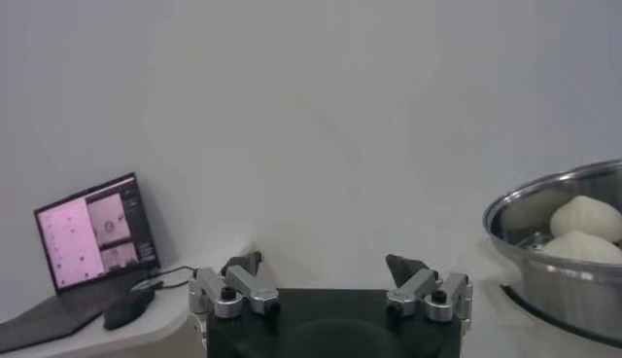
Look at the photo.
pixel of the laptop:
x=93, y=233
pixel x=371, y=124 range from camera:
69.1 cm
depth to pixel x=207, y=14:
72.8 cm
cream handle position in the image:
not found
